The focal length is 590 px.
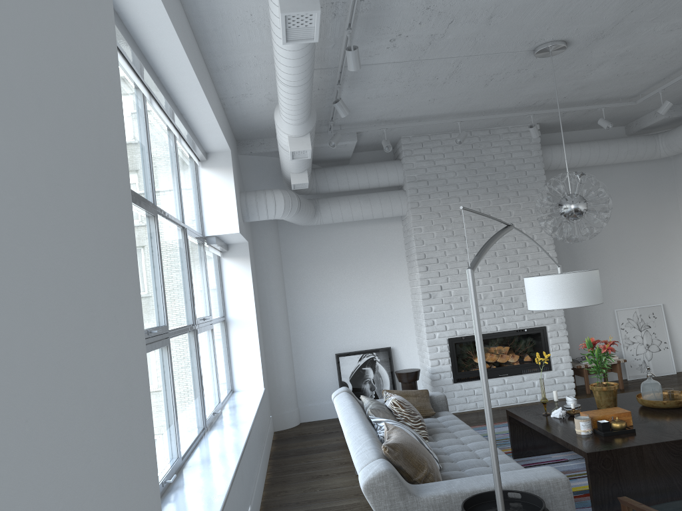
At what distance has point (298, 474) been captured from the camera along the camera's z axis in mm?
5076

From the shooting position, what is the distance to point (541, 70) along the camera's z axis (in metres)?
5.16

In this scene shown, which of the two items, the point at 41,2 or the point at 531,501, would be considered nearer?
the point at 41,2

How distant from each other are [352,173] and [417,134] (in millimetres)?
878

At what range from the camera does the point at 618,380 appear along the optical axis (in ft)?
24.4

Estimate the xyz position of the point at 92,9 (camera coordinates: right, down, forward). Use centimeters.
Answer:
(-68, -67, 161)

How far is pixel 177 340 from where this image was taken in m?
21.6

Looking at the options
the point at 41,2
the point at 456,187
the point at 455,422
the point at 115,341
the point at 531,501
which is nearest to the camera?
the point at 41,2

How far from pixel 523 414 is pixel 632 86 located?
3575mm

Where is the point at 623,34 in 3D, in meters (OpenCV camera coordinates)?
(2.18, -1.70, 4.56)

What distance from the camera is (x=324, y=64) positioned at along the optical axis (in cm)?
445

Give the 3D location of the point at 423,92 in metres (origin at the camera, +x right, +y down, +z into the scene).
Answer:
(0.75, -1.48, 5.36)

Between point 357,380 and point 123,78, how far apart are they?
62.8 feet

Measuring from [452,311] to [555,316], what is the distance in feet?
3.97

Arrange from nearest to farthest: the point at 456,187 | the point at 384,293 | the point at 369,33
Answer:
the point at 369,33, the point at 456,187, the point at 384,293

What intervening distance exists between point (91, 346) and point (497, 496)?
1308 mm

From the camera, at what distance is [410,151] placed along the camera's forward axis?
6.85m

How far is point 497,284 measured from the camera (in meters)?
6.83

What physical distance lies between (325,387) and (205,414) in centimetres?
290

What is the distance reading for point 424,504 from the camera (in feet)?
8.85

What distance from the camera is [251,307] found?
20.7ft

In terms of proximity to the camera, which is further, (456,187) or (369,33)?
(456,187)

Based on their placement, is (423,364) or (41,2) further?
(423,364)
